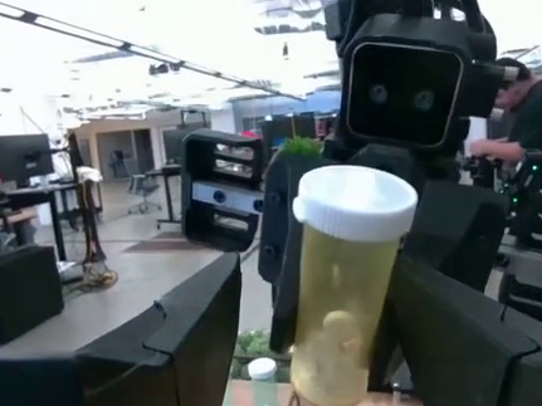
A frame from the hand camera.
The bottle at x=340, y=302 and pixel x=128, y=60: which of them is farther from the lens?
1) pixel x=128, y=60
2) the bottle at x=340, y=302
1) pixel x=128, y=60
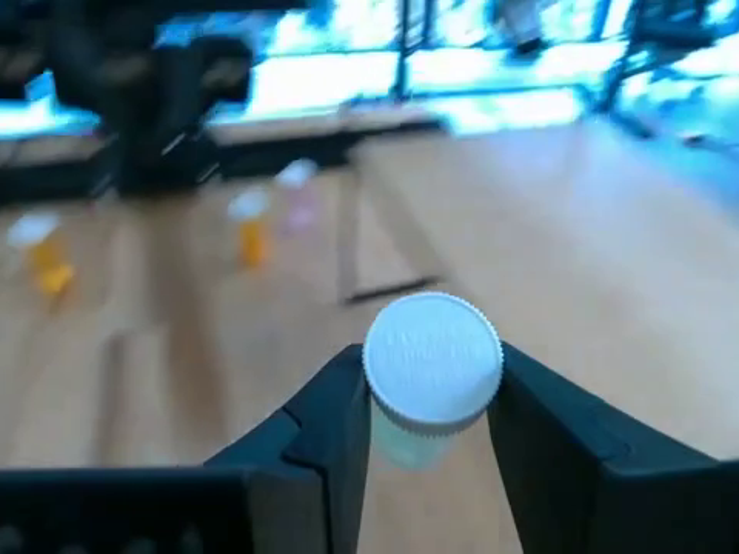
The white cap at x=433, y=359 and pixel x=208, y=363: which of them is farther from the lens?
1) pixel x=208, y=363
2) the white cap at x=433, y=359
1) pixel x=208, y=363
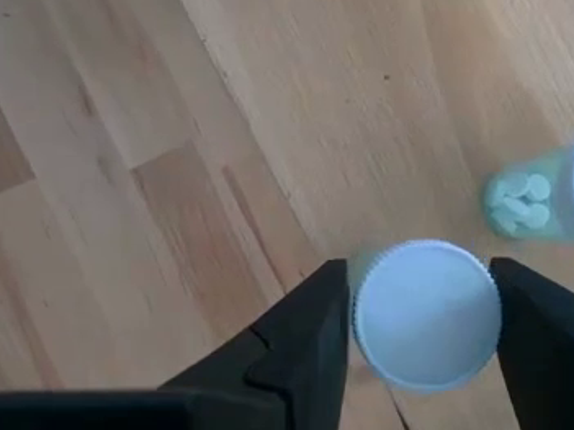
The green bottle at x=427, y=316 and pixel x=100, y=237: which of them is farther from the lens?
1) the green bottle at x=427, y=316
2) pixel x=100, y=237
2) pixel x=100, y=237
